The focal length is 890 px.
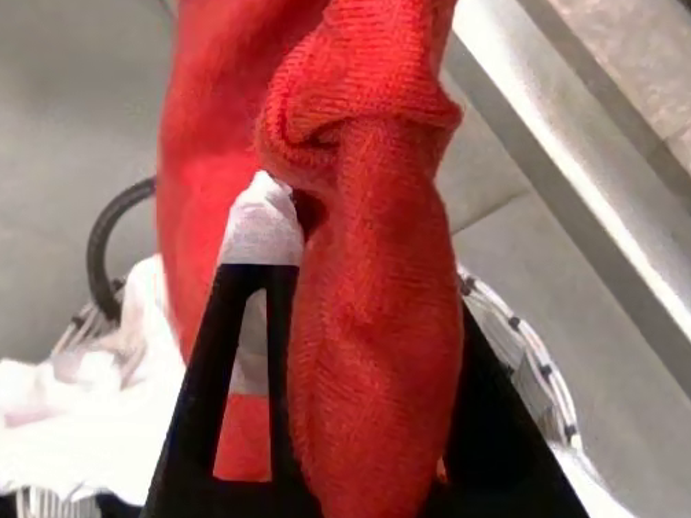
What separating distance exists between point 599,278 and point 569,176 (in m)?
0.114

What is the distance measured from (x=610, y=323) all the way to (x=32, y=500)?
1.959 ft

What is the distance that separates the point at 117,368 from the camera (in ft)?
1.913

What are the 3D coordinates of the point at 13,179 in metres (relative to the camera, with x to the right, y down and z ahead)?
(-0.375, -0.090, 0.968)

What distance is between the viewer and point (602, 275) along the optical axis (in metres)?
0.931

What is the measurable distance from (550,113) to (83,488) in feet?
1.901

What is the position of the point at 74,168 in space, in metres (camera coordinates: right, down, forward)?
(-0.306, -0.102, 0.974)

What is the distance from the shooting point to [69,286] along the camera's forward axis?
93.5 cm

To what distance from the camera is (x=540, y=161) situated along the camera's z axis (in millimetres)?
935

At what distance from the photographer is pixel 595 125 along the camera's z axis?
854 millimetres

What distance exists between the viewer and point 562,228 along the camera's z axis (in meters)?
0.955

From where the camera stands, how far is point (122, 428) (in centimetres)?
56.1

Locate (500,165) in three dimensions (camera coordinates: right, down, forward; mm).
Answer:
(162, -100, 979)

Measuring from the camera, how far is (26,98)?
1.000 meters

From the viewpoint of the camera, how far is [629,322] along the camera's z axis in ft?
3.051
